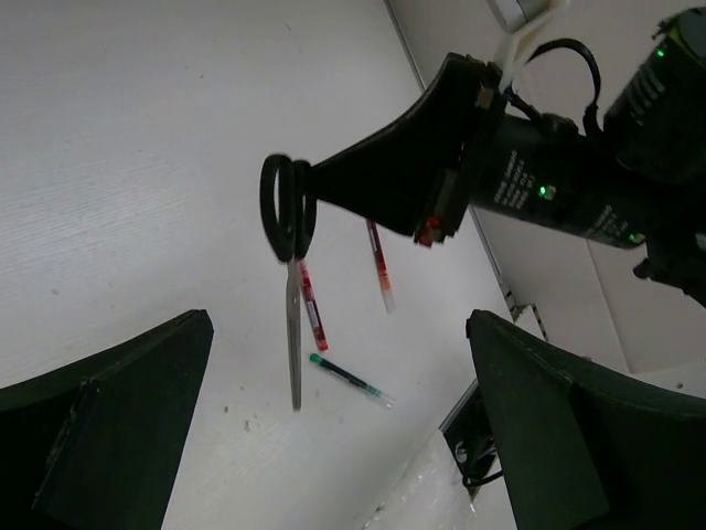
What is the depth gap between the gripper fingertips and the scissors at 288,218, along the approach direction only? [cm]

10.1 centimeters

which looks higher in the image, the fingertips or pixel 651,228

pixel 651,228

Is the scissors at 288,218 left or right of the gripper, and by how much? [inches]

1.3 inches to the left

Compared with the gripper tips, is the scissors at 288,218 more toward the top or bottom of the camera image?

top

